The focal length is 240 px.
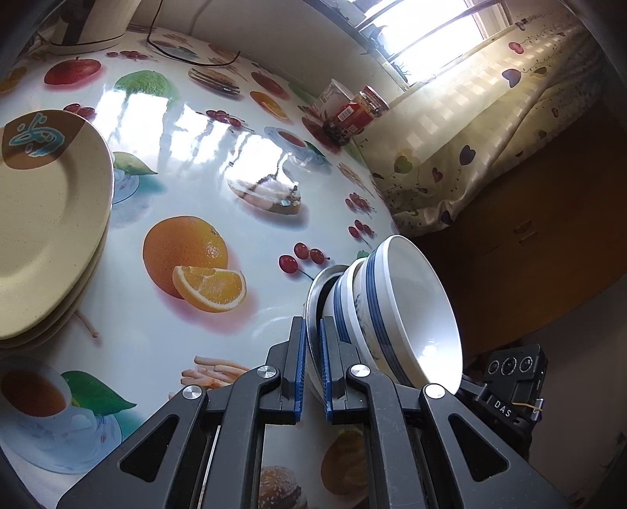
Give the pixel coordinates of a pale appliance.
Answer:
[90,23]

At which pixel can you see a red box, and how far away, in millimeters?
[352,111], 387 millimeters

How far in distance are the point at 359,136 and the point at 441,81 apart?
29.8 centimetres

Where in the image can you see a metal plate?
(313, 287)

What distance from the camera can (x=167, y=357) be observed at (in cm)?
11.4

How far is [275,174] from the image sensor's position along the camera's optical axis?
0.260 meters

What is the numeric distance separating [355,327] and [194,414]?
8.4cm

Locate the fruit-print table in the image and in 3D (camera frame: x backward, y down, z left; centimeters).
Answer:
(220, 183), at (-19.8, -7.1, 8.3)

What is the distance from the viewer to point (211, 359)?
13.3 centimetres

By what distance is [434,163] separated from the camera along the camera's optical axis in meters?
0.647

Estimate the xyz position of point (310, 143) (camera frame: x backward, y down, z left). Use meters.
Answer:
(-0.365, -0.197, 0.002)

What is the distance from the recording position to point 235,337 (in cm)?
15.1

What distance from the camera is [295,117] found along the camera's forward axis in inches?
15.10

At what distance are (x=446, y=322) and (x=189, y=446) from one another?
19.3 centimetres

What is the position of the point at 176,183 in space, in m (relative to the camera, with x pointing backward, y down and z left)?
(-0.165, -0.064, 0.109)

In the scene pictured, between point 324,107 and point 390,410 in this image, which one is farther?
point 324,107

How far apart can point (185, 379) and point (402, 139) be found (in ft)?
2.186

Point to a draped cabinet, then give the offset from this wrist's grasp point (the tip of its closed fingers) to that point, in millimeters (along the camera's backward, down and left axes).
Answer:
(470, 137), offset (-383, -397, -458)

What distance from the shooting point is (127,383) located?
0.090 m

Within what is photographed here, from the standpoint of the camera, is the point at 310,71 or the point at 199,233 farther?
the point at 310,71

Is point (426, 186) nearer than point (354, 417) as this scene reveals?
No

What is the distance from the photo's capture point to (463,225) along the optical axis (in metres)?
0.912
